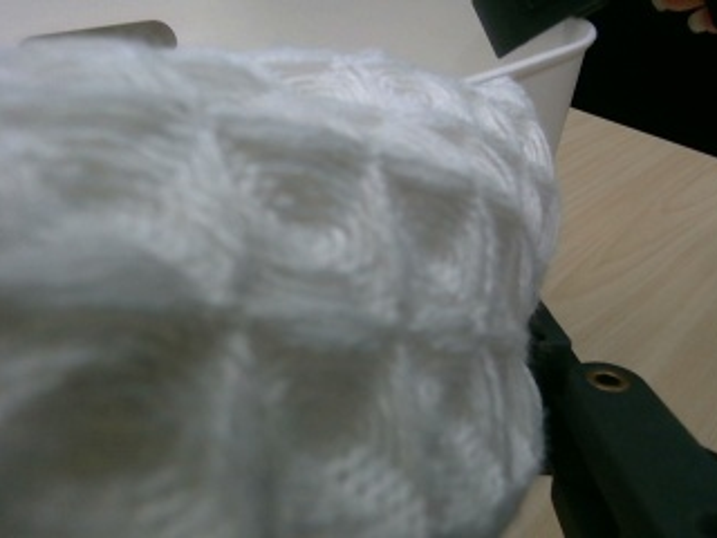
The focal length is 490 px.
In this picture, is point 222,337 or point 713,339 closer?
point 222,337

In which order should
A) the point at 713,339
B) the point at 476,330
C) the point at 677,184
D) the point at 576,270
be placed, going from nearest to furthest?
1. the point at 476,330
2. the point at 713,339
3. the point at 576,270
4. the point at 677,184

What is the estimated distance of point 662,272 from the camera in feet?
0.95

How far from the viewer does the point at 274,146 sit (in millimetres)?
56

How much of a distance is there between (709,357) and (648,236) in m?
0.11

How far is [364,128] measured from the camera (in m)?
0.06

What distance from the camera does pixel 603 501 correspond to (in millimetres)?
68

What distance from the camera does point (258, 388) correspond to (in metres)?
0.05

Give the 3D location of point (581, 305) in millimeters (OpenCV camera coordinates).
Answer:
(127, 21, 266)

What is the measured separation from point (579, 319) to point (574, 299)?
1.7 cm

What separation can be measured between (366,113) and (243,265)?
2.7 centimetres

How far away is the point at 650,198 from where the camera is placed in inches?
13.96

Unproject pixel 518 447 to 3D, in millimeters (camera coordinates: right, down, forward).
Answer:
(23, 26, 68)

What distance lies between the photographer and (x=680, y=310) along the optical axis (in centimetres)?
26.2

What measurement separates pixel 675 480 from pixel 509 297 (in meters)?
0.03

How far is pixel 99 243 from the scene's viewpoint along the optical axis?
1.82 inches

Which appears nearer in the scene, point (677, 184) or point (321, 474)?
point (321, 474)
